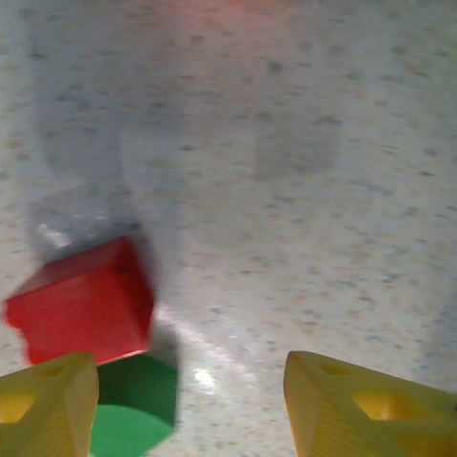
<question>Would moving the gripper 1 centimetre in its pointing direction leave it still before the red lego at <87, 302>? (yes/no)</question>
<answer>yes</answer>
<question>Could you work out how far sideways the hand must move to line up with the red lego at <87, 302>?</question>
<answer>left by 3.2 centimetres</answer>
